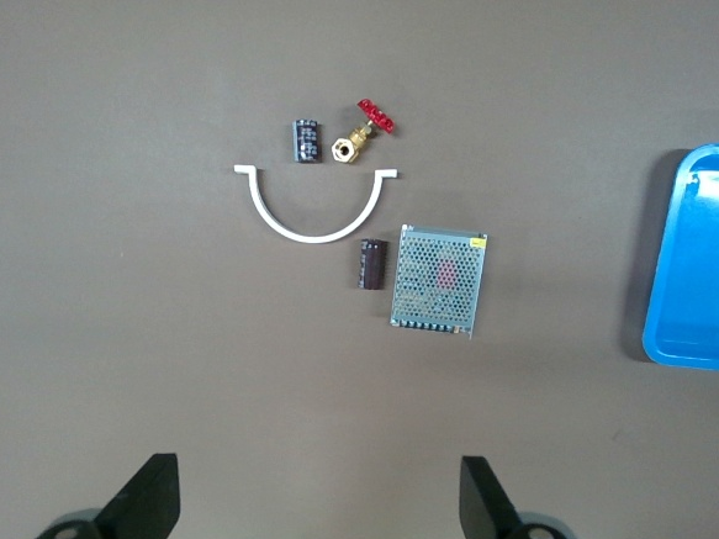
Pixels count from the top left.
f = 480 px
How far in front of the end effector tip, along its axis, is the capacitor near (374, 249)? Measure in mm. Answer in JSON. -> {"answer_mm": 432}
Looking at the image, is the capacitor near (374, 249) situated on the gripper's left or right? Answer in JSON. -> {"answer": "right"}
